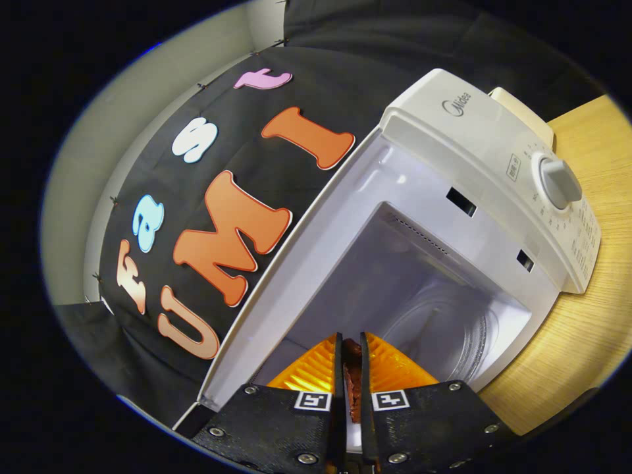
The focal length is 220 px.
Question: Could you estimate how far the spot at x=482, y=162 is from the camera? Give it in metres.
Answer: 0.066

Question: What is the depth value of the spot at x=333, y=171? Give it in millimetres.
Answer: 522

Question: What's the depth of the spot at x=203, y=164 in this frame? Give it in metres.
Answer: 0.583

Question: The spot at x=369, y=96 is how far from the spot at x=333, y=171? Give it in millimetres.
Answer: 347

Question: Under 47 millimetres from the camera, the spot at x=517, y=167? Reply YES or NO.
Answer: NO

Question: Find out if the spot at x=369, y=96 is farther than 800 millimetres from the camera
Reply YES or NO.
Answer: NO

